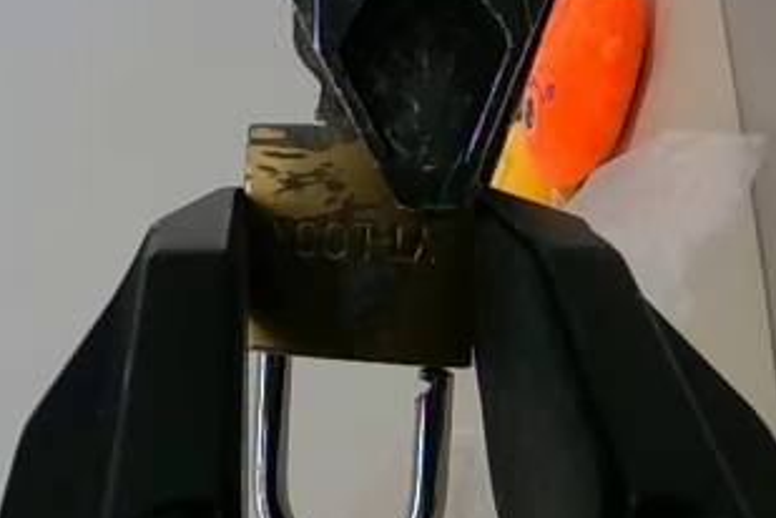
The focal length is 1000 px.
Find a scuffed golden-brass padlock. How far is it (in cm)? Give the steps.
Position in the image: (360, 280)
Edge pixels: (359, 139), (359, 358)
Size in the image = 358 - 139 = 219 px
Real size ≈ 2.2 cm
Distance from the camera = focal length · real size / size in the image = 1000 · 2.2 / 219 = 10.0 cm
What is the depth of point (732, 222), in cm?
30.3
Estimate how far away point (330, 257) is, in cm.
9.4
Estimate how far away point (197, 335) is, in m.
0.070
